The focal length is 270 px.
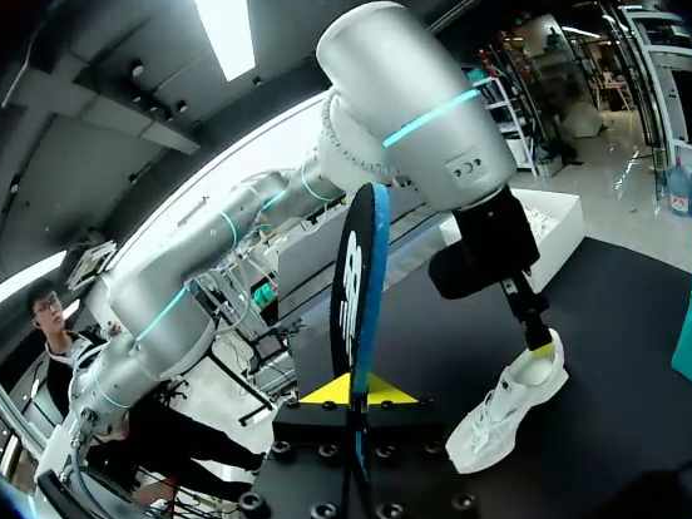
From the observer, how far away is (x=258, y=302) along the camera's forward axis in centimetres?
332.9

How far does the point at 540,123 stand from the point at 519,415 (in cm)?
358.3

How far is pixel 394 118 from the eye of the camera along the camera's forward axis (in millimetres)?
175

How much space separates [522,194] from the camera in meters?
0.72

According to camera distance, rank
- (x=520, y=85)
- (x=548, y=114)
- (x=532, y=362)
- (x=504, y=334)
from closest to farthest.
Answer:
(x=532, y=362) → (x=504, y=334) → (x=520, y=85) → (x=548, y=114)

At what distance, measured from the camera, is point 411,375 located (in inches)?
22.57

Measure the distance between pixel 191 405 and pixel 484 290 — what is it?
11.905ft

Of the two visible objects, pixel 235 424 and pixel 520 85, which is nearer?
pixel 235 424

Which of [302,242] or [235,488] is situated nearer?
[235,488]

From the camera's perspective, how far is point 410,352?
0.64 m

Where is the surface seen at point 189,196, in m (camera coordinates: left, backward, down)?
(2.793, -4.033, -1.172)

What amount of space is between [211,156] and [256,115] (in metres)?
1.05

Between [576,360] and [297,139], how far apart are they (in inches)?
186.72

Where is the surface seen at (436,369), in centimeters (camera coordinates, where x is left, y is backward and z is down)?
(-21.0, -54.7, 25.3)

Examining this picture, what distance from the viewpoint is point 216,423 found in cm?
207.7

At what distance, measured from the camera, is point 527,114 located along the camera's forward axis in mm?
2326

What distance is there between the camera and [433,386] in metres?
0.51

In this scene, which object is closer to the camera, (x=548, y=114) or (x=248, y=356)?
(x=248, y=356)

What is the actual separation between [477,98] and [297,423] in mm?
230

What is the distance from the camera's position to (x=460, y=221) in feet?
0.71

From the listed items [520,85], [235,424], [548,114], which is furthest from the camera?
[548,114]

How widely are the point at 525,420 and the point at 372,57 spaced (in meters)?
0.55

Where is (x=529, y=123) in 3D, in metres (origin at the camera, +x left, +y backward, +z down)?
(-2.239, -2.370, -1.763)
